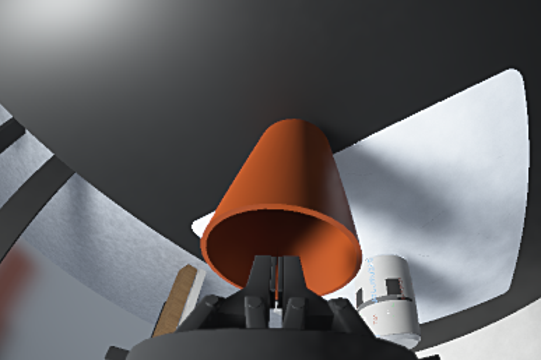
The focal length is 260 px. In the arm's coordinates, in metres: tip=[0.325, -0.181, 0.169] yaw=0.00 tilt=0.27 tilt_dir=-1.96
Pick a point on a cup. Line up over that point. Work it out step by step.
Cup: at (288, 186)
Going straight down, the gripper lands at: (294, 136)
Offset right in the picture ~ 0.002 m
Offset up in the picture ~ 0.025 m (as if seen from straight overhead; perspective puts the point's pixel below the landing spot)
Picture right, in the arm's axes = (cos(yaw), sin(yaw)) = (cos(0.00), sin(0.00)) = (1.000, 0.000)
Picture up, in the arm's axes = (-sin(yaw), cos(yaw)) = (0.000, 1.000)
Move = offset right * picture right + offset up * picture up = 0.002 * (1.000, 0.000) + 0.025 * (0.000, 1.000) = (0.002, 0.025) m
Goal = tip + move = (0.325, -0.181) + (0.002, 0.025) = (0.327, -0.156) m
Distance to move = sqrt(0.002**2 + 0.025**2) = 0.025 m
Lined up before moving (within 0.02 m)? 0.025 >= 0.02, so no
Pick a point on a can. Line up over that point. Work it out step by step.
Can: at (387, 299)
Going straight down, the gripper lands at: (294, 136)
Offset right in the picture ~ 0.114 m
Offset up in the picture ~ -0.147 m
Picture right, in the arm's axes = (cos(yaw), sin(yaw)) = (cos(0.00), sin(0.00)) = (1.000, 0.000)
Picture up, in the arm's axes = (-sin(yaw), cos(yaw)) = (0.000, 1.000)
Move = offset right * picture right + offset up * picture up = 0.114 * (1.000, 0.000) + (-0.147) * (0.000, 1.000) = (0.114, -0.147) m
Goal = tip + move = (0.325, -0.181) + (0.114, -0.147) = (0.439, -0.328) m
Distance to move = sqrt(0.114**2 + (-0.147)**2) = 0.186 m
Lined up before moving (within 0.02 m)? 0.186 >= 0.02, so no
